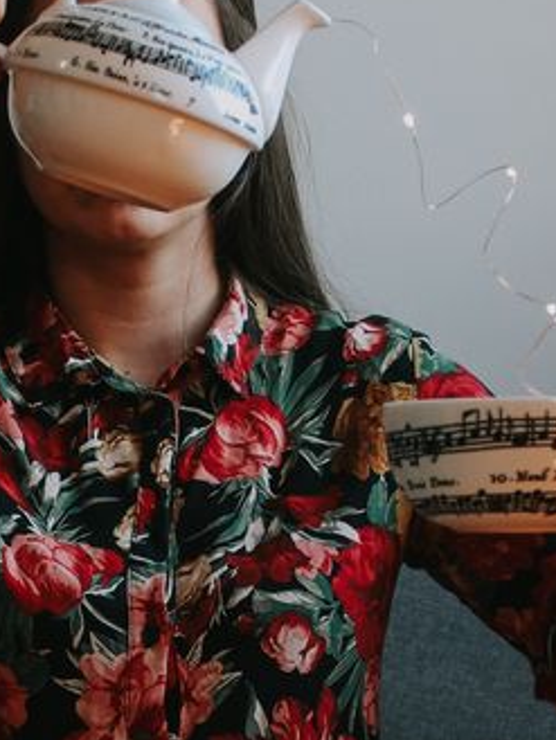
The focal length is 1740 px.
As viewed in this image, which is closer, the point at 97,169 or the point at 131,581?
the point at 97,169

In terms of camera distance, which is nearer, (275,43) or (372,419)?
(275,43)

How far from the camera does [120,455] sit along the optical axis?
995 millimetres

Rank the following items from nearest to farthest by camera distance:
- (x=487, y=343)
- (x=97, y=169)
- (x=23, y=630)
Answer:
(x=97, y=169)
(x=23, y=630)
(x=487, y=343)

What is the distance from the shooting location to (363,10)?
5.53ft

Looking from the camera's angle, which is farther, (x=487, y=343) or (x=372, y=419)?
(x=487, y=343)

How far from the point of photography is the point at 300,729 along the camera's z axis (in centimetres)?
94

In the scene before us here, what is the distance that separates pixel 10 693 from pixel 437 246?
0.89 m

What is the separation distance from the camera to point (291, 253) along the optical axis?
1136mm

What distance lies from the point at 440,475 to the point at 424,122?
1003 millimetres

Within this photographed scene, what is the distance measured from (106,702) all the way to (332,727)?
0.13 metres

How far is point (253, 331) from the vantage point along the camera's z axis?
107cm

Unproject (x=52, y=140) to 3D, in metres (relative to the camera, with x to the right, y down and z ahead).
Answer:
(-0.09, -0.09, 0.72)

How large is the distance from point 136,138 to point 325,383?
0.37 metres

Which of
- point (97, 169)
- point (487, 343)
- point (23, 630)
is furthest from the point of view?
point (487, 343)

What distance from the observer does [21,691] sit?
93 cm

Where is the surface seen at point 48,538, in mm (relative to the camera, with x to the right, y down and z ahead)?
(-126, 93, 956)

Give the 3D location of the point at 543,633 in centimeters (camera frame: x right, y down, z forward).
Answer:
(15, 15, 101)

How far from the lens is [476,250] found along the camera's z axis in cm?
172

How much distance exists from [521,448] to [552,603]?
30 centimetres

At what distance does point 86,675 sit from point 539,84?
3.17ft

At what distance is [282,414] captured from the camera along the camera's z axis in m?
1.04

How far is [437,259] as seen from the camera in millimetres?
1716
